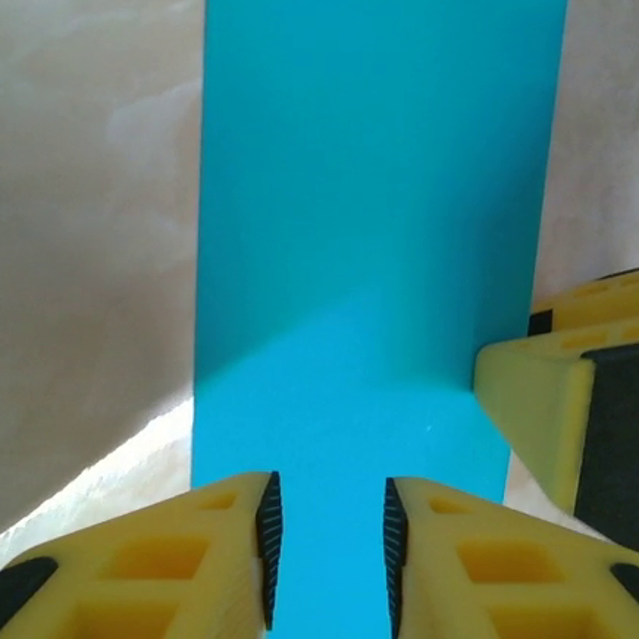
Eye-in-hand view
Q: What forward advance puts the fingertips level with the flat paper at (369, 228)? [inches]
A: 2.2
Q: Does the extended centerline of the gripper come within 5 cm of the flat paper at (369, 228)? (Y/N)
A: Y.
